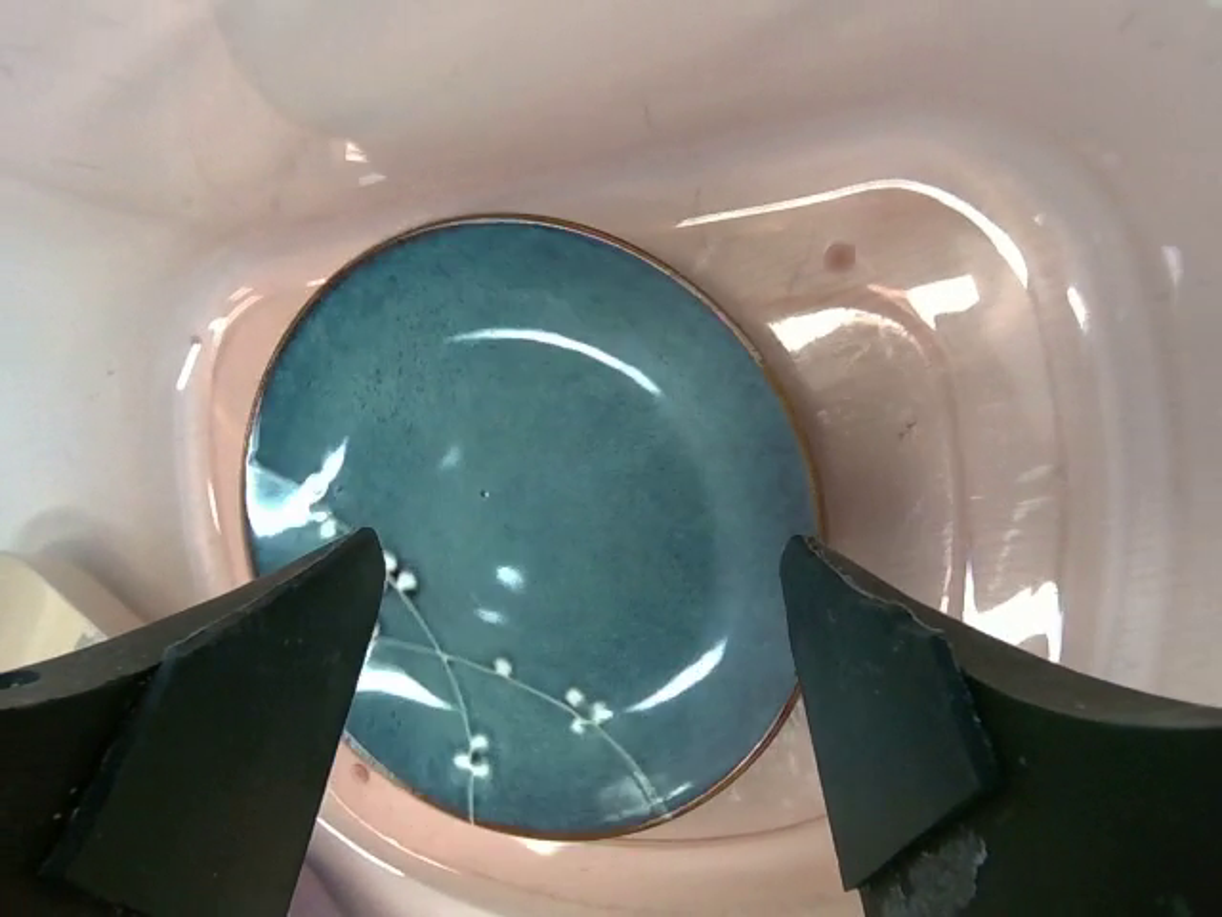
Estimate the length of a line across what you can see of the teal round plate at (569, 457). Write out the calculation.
True span ~ 20.5 cm
Edges: (384, 243), (694, 803)
Span in pixels = sqrt((694 - 384)**2 + (803 - 243)**2) = 640 px
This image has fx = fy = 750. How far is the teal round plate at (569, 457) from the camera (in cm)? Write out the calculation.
Depth = focal length * true span / span in pixels = 750 * 20.5 / 640 = 24.0 cm
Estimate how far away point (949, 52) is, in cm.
20.7
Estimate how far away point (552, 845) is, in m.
0.29
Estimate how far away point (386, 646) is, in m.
0.27
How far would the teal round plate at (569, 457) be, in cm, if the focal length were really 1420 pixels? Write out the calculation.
Depth = focal length * true span / span in pixels = 1420 * 20.5 / 640 = 45.5 cm
